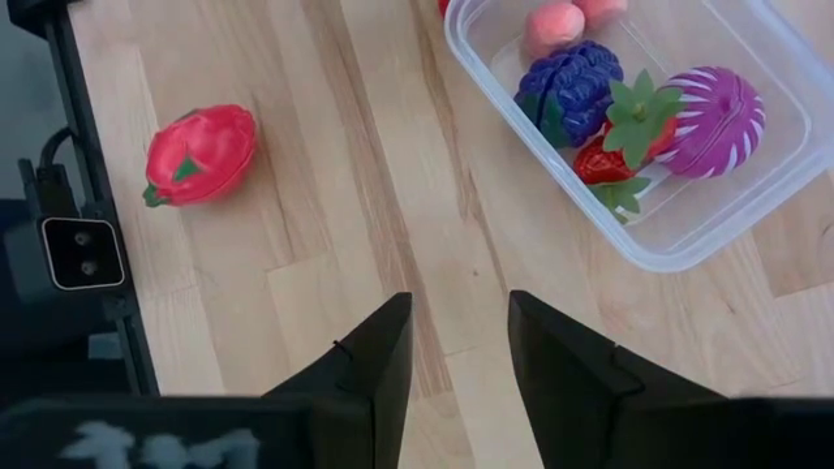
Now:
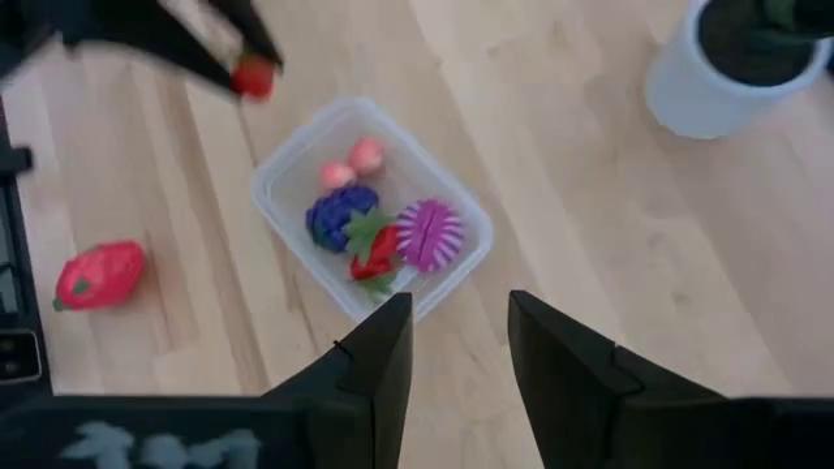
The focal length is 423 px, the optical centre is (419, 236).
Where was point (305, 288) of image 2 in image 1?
[487, 192]
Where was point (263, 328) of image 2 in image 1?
[425, 244]
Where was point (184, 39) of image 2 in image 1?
out of view
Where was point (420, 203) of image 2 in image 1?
[710, 72]
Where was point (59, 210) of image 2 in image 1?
[129, 58]
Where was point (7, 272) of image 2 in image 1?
[67, 142]
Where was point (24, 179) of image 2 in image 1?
[78, 9]
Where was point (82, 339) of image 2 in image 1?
[172, 238]
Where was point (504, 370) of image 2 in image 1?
[777, 330]
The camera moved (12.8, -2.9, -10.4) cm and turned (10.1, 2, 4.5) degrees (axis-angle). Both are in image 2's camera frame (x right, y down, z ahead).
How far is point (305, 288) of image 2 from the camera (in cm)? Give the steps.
In image 1: (487, 192)
Lens distortion: small
With the camera's turn undone = (487, 192) rotated by (-10.1, -2, -4.5) degrees = (471, 262)
Shift in x = 471 - 305 = 166 px
Pixels from centre = 471 - 419 = 52 px
Depth = (focal length * move right - pixels from centre * move ahead) / shift = (423 * 12.8 - 52 * (-10.4)) / 166 = (5414.4 - (-540.8)) / 166 = 5955.2 / 166 = 35.9 cm
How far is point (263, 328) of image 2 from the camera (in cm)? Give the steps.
In image 1: (425, 244)
Lens distortion: small
With the camera's turn undone = (425, 244) rotated by (-10.1, -2, -4.5) degrees = (414, 320)
Shift in x = 414 - 263 = 151 px
Pixels from centre = 414 - 419 = -5 px
Depth = (focal length * move right - pixels from centre * move ahead) / shift = (423 * 12.8 - (-5) * (-10.4)) / 151 = (5414.4 - 52) / 151 = 5362.4 / 151 = 35.5 cm
